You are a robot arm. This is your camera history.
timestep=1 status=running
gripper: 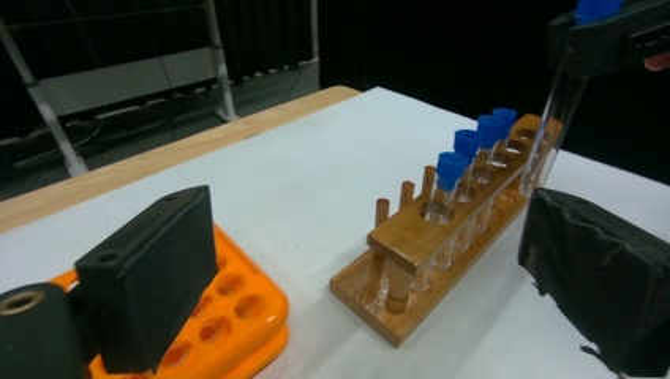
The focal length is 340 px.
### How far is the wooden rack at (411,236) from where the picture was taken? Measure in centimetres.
20.1 cm.

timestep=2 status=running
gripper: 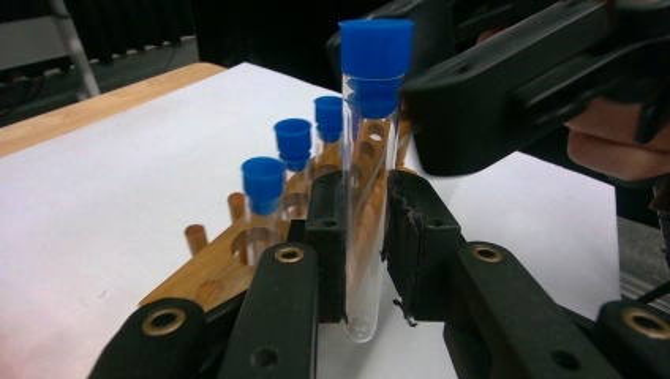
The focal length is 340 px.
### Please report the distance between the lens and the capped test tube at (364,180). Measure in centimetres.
7.8 cm.

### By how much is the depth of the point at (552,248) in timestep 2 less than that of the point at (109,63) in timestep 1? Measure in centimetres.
144.1 cm.

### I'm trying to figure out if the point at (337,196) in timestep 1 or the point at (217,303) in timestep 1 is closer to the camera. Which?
The point at (217,303) in timestep 1.

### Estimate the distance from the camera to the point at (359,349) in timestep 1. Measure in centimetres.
23.4 cm.

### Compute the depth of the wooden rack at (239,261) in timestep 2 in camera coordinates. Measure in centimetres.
14.1 cm.

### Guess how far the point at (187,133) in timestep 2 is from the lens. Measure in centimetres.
36.7 cm.

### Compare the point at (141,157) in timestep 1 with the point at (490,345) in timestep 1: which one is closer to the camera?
The point at (490,345) in timestep 1.

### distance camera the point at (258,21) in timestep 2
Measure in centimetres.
118.7 cm.

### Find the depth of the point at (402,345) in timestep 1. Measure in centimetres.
23.6 cm.

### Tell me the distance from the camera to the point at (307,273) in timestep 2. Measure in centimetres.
6.5 cm.

